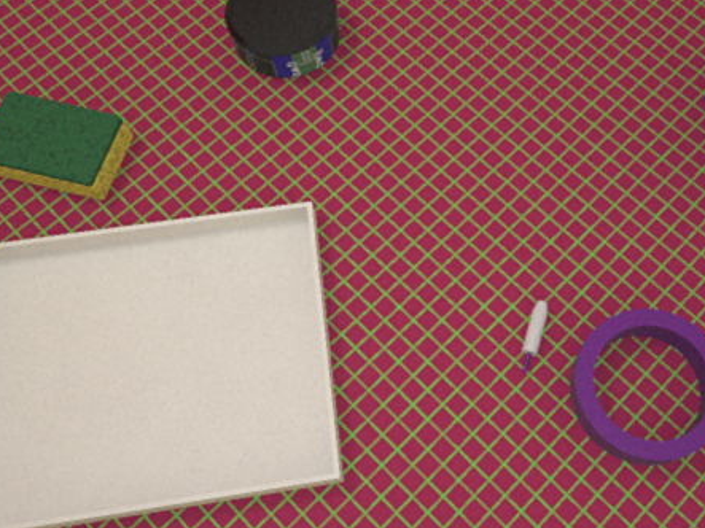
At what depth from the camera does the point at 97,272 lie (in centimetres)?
55.3

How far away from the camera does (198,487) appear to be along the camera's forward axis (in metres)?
0.487

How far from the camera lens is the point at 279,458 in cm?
48.8

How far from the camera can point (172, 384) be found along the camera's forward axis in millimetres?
516

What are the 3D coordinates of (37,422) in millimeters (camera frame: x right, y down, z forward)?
(-202, 103, 516)

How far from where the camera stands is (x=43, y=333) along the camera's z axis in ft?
1.771

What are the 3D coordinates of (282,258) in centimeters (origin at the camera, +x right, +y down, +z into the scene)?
(-4.8, -0.4, 54.3)

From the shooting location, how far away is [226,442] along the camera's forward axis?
49.6cm

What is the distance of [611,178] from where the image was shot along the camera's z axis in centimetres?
54.3

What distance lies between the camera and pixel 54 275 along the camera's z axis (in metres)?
0.556

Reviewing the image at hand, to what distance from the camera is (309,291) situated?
531 mm
